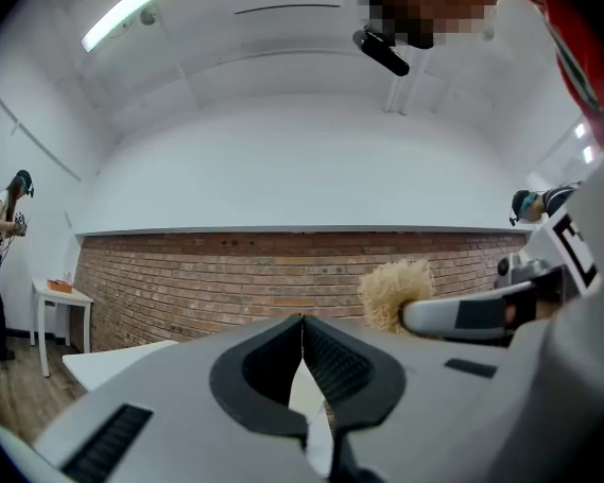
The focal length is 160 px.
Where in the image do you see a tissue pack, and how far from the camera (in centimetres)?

This photo doesn't show any tissue pack.

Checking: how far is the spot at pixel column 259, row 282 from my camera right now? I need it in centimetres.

In camera coordinates, the spot at pixel column 259, row 282 has a depth of 89.9 cm.

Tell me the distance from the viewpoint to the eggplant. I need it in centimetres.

This photo doesn't show any eggplant.

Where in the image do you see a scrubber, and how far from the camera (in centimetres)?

column 395, row 292, 10.9 cm

